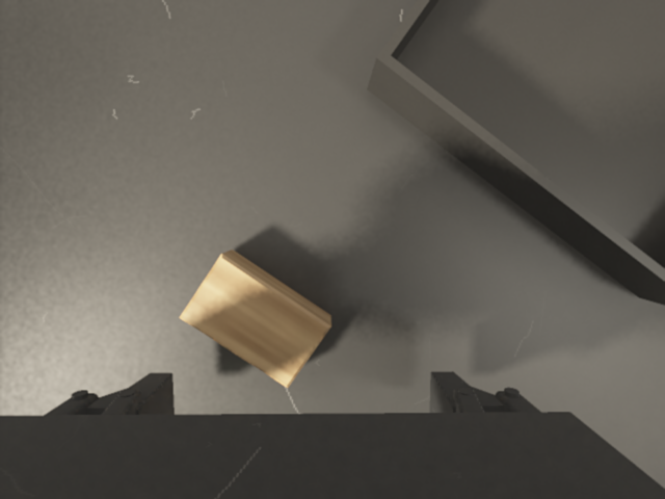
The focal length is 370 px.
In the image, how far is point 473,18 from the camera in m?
0.145

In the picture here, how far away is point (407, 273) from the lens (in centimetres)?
15.9

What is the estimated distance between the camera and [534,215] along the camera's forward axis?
0.154 m

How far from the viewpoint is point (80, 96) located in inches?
5.91

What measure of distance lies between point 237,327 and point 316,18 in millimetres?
125

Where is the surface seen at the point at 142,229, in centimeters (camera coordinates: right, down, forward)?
(-7.9, -0.8, 15.6)

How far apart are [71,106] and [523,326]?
0.688 feet

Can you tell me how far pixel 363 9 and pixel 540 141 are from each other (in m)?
0.088

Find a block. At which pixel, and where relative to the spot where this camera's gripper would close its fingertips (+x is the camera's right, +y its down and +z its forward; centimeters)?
[257,317], offset (-1.7, -3.1, -0.2)

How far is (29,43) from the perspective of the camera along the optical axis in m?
0.148

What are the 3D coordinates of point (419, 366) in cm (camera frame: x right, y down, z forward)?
(3.8, 5.1, 16.4)

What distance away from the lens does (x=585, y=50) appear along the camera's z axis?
147 mm

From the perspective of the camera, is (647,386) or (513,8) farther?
(647,386)

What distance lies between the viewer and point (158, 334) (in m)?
0.161

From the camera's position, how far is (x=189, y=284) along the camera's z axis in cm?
15.9

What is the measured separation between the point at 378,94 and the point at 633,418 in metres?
0.181
